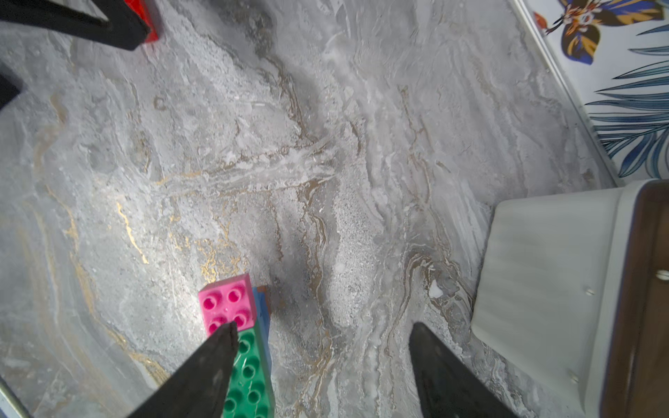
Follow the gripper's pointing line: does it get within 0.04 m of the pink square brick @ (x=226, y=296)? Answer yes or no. no
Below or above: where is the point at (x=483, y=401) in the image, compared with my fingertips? below
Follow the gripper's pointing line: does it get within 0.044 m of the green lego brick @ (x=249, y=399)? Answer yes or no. no
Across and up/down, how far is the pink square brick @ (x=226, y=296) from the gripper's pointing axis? left: 0.066 m, then down: 0.032 m
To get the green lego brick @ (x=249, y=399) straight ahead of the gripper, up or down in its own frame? down
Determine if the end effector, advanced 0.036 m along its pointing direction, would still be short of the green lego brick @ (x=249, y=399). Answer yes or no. no
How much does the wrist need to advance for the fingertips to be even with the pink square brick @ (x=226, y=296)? ~0.050 m
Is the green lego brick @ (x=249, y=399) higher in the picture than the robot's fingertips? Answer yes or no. no
